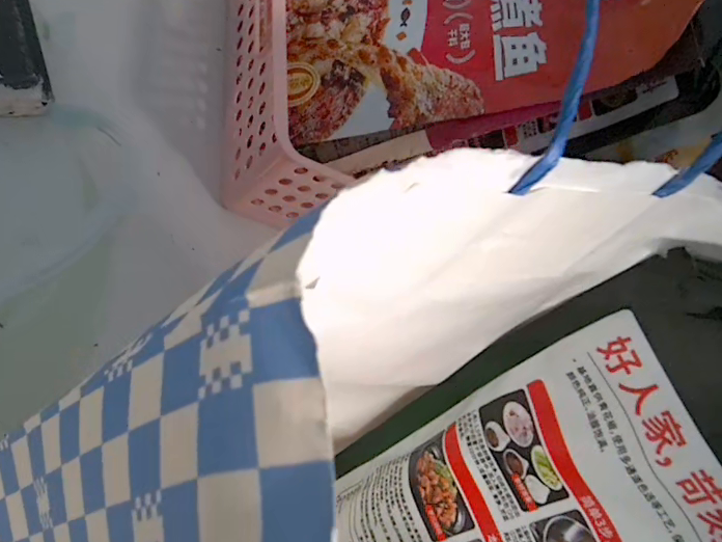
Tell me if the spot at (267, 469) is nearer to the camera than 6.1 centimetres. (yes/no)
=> no
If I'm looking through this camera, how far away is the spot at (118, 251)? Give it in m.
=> 0.399
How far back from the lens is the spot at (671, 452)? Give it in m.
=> 0.249
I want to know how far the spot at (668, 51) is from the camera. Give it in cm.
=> 45.8
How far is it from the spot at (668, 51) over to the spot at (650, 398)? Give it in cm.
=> 27.1
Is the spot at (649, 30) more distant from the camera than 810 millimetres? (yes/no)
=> no
